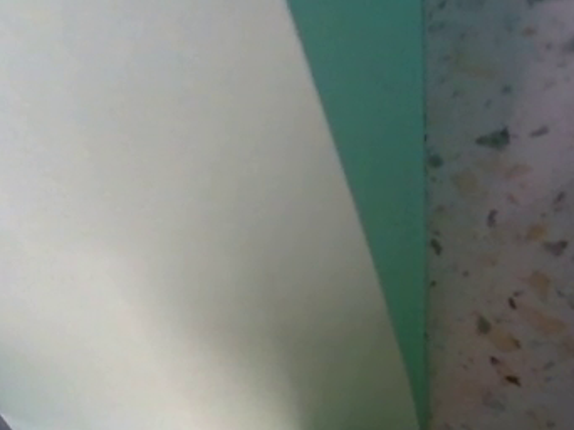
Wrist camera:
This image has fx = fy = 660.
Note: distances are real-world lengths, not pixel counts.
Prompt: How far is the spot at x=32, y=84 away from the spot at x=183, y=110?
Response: About 34 mm.

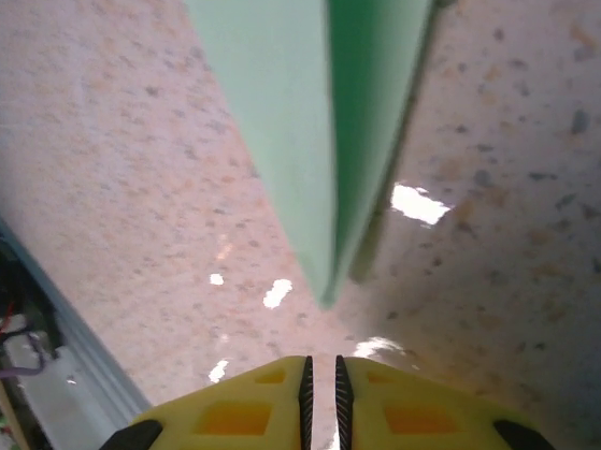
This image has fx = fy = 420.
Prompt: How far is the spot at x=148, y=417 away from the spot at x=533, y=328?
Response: About 64 mm.

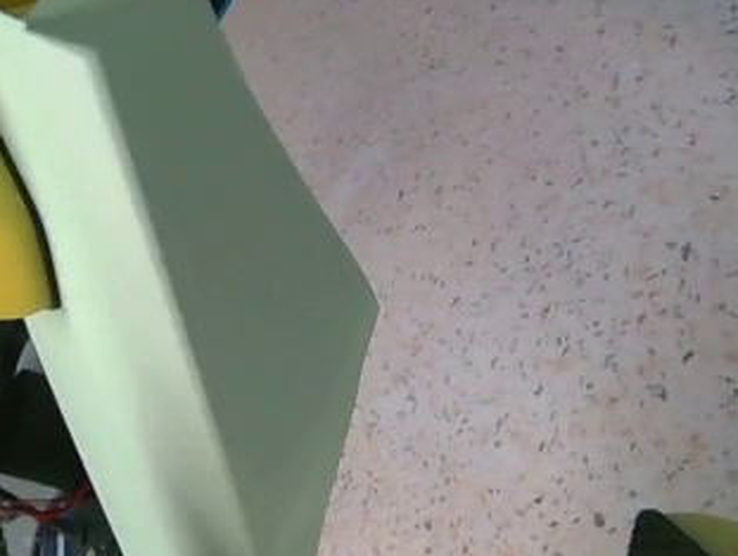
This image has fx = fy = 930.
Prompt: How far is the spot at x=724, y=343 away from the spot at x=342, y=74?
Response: About 295 mm.

